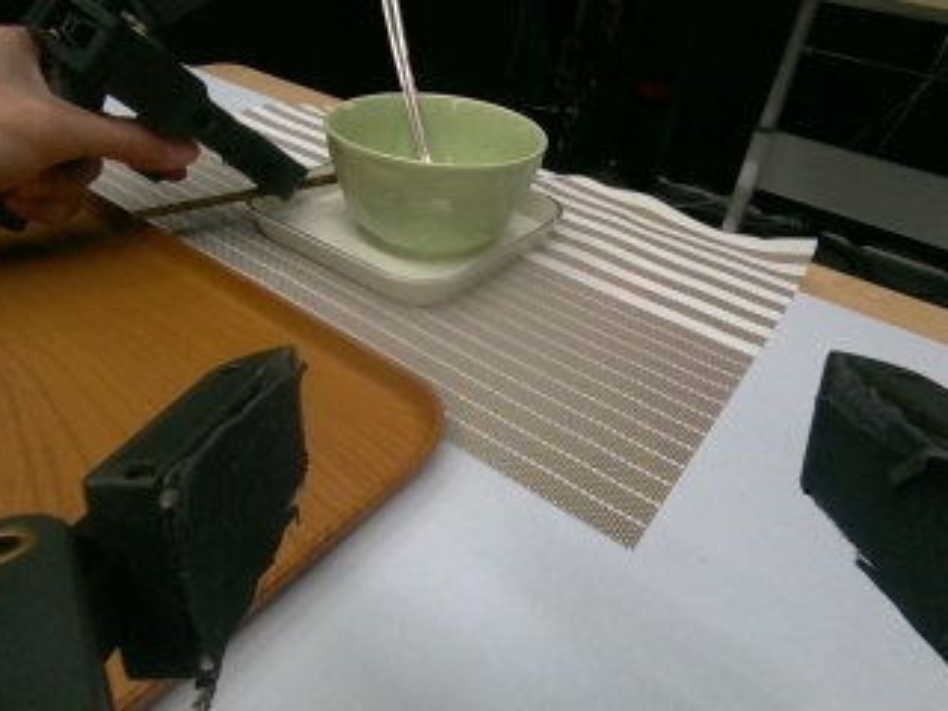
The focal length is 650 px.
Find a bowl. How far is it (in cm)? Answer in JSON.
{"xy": [434, 205], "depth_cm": 32.2}
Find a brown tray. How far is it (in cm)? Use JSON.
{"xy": [45, 333], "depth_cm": 27.4}
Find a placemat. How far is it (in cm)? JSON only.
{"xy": [585, 359], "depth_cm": 30.8}
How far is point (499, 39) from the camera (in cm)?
154.3
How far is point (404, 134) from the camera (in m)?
0.39
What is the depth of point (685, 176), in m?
1.92
